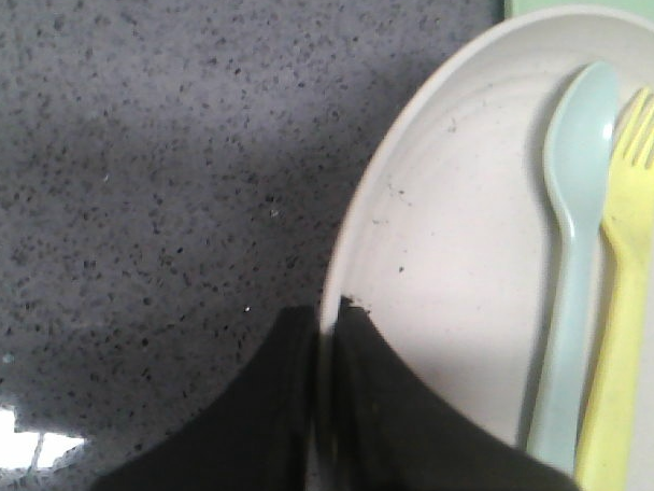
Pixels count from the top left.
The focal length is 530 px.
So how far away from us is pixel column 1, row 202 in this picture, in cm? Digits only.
17.2

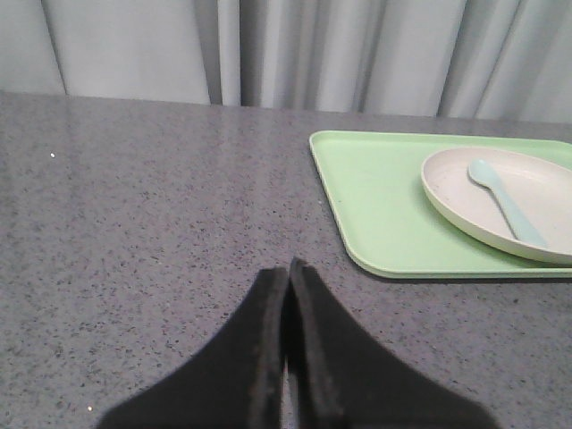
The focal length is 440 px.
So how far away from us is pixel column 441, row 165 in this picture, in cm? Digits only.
49.9

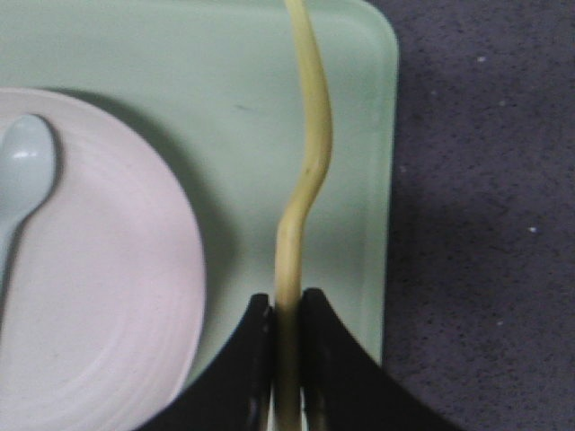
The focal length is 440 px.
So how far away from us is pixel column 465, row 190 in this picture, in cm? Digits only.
24.6

